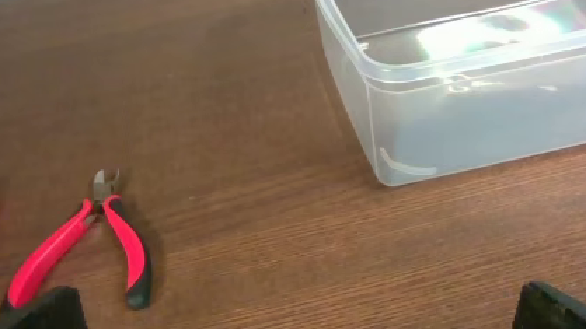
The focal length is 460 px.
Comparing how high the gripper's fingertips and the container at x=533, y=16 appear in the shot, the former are lower.
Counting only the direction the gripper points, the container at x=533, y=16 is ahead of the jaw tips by 33 cm.
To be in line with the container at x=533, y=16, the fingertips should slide 20 cm to the right.
